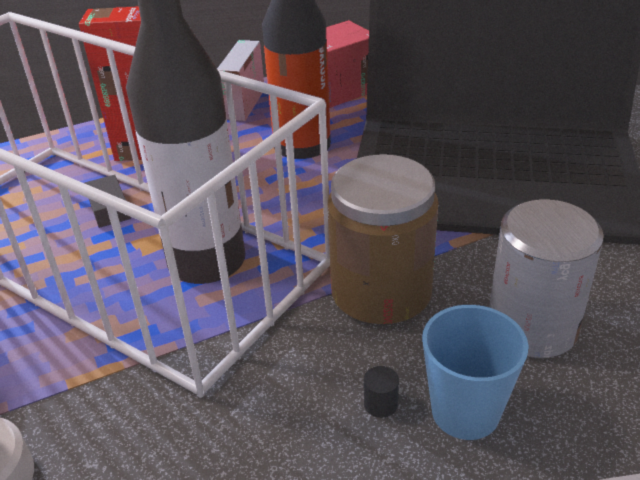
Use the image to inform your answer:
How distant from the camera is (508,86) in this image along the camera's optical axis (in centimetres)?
83.2

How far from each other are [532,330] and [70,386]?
1.209ft

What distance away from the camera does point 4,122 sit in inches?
31.13

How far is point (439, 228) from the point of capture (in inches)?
28.02

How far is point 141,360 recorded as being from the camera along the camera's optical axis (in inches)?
23.12

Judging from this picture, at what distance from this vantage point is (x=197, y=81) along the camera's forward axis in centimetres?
55.8

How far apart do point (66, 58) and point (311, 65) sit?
0.587 meters

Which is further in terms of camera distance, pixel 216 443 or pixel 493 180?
pixel 493 180

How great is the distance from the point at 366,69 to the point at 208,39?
1.233 ft

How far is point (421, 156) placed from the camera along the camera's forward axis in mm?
800

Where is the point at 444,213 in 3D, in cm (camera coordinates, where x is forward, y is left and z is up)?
(71.8, -12.4, 2.6)

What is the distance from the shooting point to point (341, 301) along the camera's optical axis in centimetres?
61.9

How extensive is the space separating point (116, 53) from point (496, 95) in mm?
427

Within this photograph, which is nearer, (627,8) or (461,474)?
(461,474)

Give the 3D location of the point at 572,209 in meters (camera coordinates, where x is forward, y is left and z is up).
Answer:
(0.554, -0.194, 0.023)

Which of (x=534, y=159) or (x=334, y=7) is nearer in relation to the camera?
(x=534, y=159)

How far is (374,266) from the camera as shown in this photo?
57.1cm

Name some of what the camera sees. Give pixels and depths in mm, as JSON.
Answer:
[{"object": "box", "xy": [247, 67], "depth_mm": 891}, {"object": "cup", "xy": [472, 354], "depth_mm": 542}]
